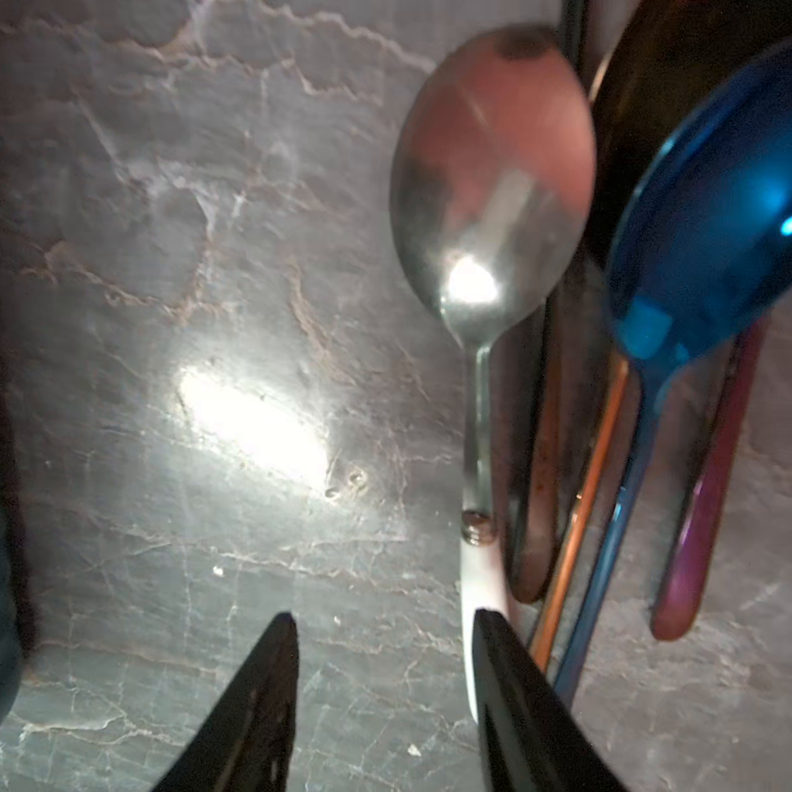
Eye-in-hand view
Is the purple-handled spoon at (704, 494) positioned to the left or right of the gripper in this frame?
right

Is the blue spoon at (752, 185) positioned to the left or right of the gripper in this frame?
right

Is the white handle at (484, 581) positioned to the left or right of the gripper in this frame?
right

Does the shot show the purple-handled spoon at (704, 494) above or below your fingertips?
Above

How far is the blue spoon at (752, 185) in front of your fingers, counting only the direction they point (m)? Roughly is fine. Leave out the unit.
0.01

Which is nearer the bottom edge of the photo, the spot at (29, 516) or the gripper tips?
The gripper tips

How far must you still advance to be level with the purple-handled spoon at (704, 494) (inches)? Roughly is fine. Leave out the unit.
1

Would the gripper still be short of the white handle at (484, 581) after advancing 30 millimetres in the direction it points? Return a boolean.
False

